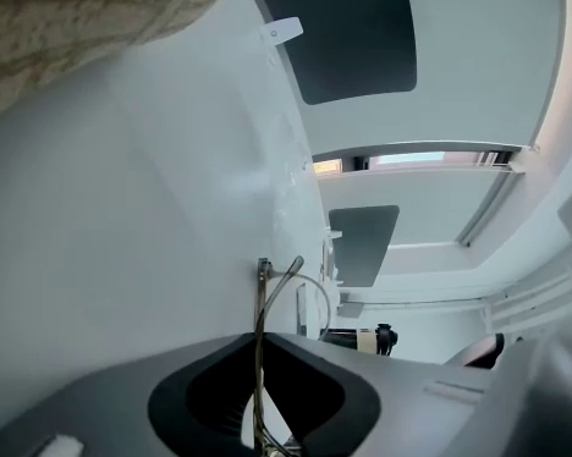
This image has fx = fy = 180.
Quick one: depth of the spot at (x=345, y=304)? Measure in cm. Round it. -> Around 167 centimetres
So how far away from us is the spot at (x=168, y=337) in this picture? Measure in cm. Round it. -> Around 6 centimetres
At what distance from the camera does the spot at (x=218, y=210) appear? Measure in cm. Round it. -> Around 10 centimetres
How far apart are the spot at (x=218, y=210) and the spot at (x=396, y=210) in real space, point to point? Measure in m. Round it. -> Around 0.63 metres
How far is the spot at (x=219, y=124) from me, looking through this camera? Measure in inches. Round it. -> Around 4 inches
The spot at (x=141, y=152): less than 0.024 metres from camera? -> Nope
